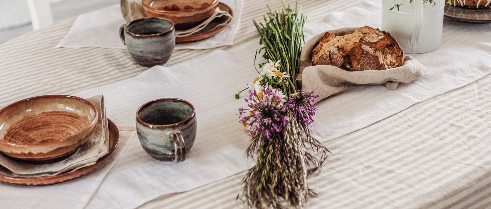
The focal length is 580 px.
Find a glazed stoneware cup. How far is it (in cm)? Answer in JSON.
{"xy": [167, 128], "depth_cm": 85.1}
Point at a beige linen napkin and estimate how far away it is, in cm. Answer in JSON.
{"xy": [345, 78], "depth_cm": 104.5}
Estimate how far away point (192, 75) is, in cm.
116.8
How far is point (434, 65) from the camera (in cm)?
113.0
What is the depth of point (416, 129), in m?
0.957
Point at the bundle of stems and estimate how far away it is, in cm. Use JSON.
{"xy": [283, 42], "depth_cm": 116.1}
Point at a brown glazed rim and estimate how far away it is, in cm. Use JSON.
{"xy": [164, 125], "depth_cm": 85.1}
